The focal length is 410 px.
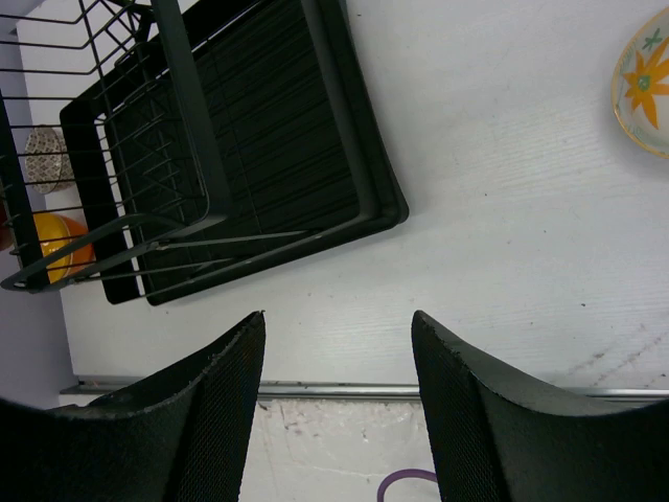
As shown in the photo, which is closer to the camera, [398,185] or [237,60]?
[398,185]

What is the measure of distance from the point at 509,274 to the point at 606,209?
103 millimetres

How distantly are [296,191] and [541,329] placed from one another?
30.5 cm

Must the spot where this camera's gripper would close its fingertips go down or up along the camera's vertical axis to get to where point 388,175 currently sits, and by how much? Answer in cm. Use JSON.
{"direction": "up", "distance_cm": 10.0}

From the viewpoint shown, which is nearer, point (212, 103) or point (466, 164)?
point (466, 164)

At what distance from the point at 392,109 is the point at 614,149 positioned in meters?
0.22

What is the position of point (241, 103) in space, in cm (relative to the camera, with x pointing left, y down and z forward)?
(12.8, -19.6, 51.9)

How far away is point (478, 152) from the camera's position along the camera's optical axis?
0.41 metres

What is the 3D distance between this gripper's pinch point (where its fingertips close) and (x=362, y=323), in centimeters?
35.0

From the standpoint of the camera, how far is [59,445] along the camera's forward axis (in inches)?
1.70

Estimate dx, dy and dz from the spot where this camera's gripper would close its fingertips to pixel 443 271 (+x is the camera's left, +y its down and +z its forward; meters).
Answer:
(-0.110, -0.003, 0.292)

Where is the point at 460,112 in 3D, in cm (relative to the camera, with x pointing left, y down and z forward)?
(-12.0, -14.9, 41.9)

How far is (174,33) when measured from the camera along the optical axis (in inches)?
8.89

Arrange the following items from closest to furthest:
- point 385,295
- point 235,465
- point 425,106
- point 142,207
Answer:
point 235,465 → point 425,106 → point 385,295 → point 142,207

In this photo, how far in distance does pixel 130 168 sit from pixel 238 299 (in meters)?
0.26

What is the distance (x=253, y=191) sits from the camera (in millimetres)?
523

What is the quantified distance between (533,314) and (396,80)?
285 mm

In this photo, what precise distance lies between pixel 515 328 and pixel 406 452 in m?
0.19

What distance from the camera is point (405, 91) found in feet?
1.46

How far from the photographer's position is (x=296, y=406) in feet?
1.78

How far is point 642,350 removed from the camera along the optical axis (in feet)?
1.19

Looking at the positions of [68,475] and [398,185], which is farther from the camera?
[398,185]

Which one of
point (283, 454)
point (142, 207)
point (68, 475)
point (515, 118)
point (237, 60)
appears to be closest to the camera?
point (68, 475)

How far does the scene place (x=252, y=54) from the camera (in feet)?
1.65

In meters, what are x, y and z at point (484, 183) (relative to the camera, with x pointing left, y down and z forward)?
(-0.143, -0.075, 0.414)

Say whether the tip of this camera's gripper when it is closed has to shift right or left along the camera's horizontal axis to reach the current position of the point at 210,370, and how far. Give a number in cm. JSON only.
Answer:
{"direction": "left", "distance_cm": 2.7}

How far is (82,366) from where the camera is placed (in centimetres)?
79.0
